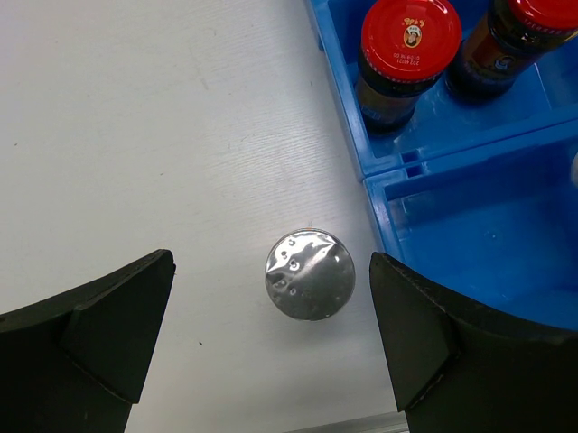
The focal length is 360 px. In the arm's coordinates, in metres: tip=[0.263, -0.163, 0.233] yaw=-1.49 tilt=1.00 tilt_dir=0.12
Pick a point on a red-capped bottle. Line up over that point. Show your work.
Red-capped bottle: at (410, 36)
Going straight down, the gripper lands at: (281, 259)
Offset right in the picture ≈ 0.085 m
Offset up in the picture ≈ 0.149 m
Picture right, in the arm's axes = (cos(yaw), sin(yaw)) = (cos(-1.49), sin(-1.49)) = (0.081, -0.997)
Picture up, in the arm's axes = (-sin(yaw), cos(yaw)) = (0.997, 0.081)
Move = offset right × picture right + offset up × picture up = 0.085 × (0.081, -0.997) + 0.149 × (0.997, 0.081) = (0.155, -0.073) m
New position = tip + move = (0.263, -0.163) + (0.155, -0.073) = (0.418, -0.236) m
Distance to move = √(0.155² + (-0.073)²) = 0.171 m
Already lined up (within 0.02 m)? 0.171 ≥ 0.02, so no
